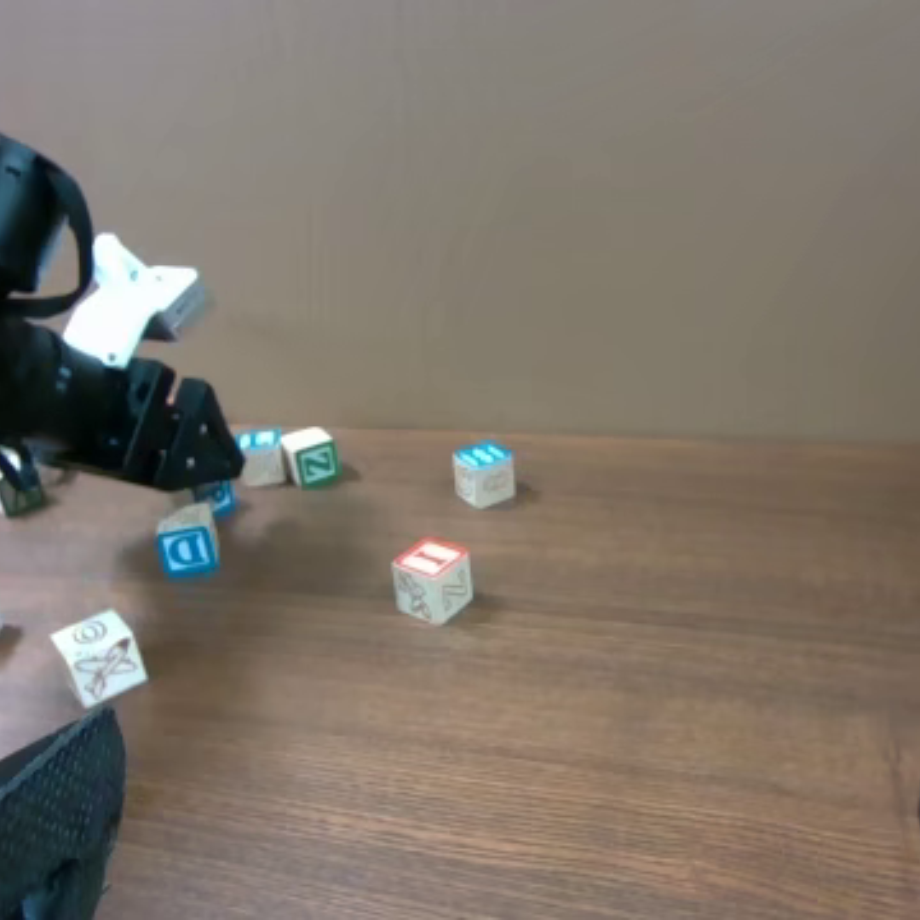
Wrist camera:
- How far should you strafe to line up with the pale wooden cube at column 98, row 647?
- 19.6 centimeters left
- Find the depth of the pale wooden cube at column 98, row 647.
- ~37.6 centimeters
